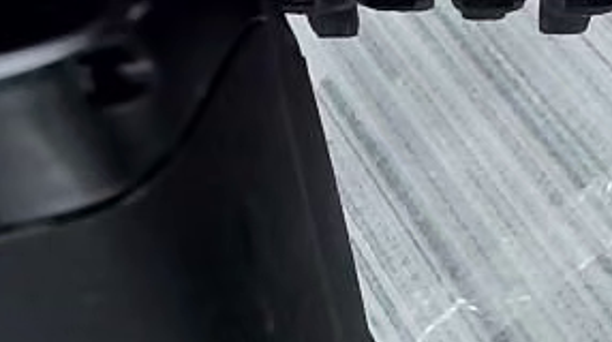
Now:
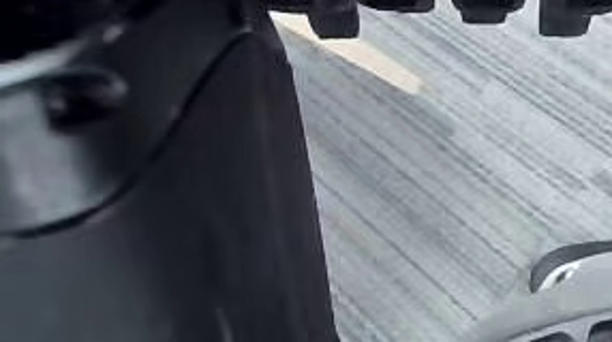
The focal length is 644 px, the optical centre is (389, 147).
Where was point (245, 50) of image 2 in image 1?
on the gripper
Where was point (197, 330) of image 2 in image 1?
on the gripper
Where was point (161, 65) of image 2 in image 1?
on the gripper
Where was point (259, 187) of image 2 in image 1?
on the gripper
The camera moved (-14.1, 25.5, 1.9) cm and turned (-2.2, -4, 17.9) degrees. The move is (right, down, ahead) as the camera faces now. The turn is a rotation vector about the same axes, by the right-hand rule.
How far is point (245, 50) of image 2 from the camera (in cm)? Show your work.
In image 1: it moves with the camera, so can't triangulate
Depth by eye: about 6.1 cm
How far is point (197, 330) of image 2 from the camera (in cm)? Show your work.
In image 1: it moves with the camera, so can't triangulate
Depth by eye: about 5.6 cm
